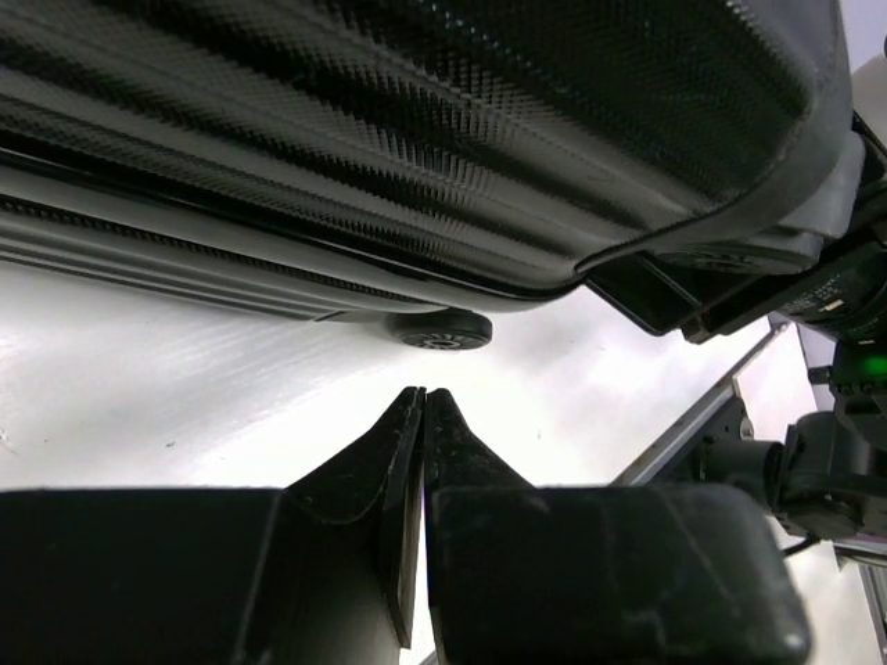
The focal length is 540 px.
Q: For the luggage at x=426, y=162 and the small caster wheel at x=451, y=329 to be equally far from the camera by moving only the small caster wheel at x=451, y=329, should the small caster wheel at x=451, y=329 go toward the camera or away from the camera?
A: toward the camera
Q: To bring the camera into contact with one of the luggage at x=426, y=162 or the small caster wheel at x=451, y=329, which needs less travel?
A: the luggage
